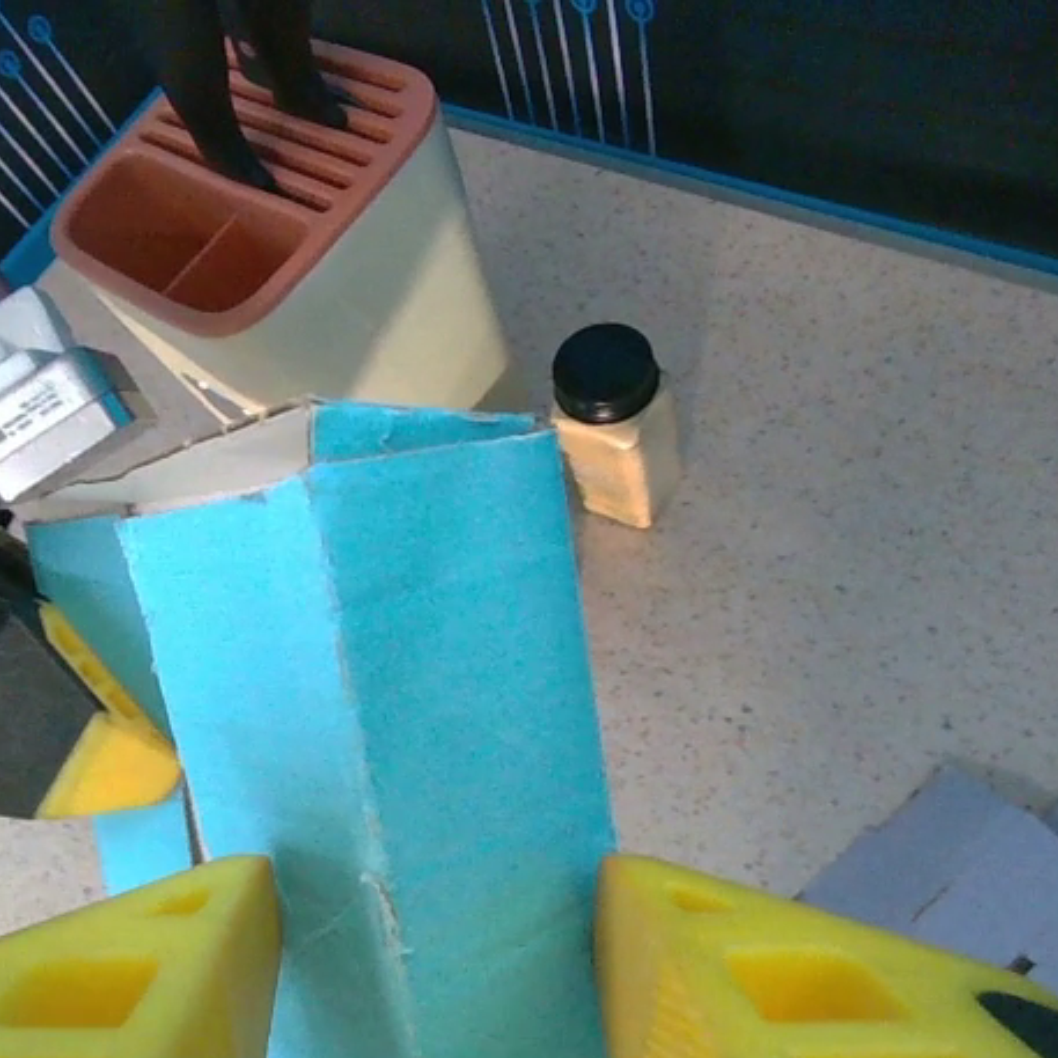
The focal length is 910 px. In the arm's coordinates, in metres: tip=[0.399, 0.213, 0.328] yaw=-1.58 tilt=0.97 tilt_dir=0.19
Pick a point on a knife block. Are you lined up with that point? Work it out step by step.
Knife block: at (336, 288)
Spot straight below the gripper: (433, 901)
Offset right in the picture ≈ -0.071 m
Offset up in the picture ≈ 0.227 m
Picture right, in the arm's axes = (cos(yaw), sin(yaw)) = (cos(-1.58), sin(-1.58)) = (-0.009, -1.000)
Picture up, in the arm's axes = (-sin(yaw), cos(yaw)) = (1.000, -0.009)
Move = offset right * picture right + offset up * picture up = -0.071 * (-0.009, -1.000) + 0.227 * (1.000, -0.009) = (0.228, 0.069) m
New position = tip + move = (0.399, 0.213) + (0.228, 0.069) = (0.627, 0.282) m
Length of the move = sqrt(0.228^2 + 0.069^2) = 0.238 m
Lined up (within 0.02 m)? 0.238 >= 0.02, so no
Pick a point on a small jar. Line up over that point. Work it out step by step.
Small jar: at (614, 399)
Spot straight below the gripper: (433, 901)
Offset right in the picture ≈ 0.017 m
Offset up in the picture ≈ 0.215 m
Picture right, in the arm's axes = (cos(yaw), sin(yaw)) = (cos(-1.58), sin(-1.58)) = (-0.009, -1.000)
Picture up, in the arm's axes = (-sin(yaw), cos(yaw)) = (1.000, -0.009)
Move = offset right * picture right + offset up * picture up = 0.017 * (-0.009, -1.000) + 0.215 * (1.000, -0.009) = (0.215, -0.019) m
New position = tip + move = (0.399, 0.213) + (0.215, -0.019) = (0.614, 0.194) m
Length of the move = sqrt(0.215^2 + (-0.019)^2) = 0.216 m
Lined up before the move (within 0.02 m)? 0.216 >= 0.02, so no
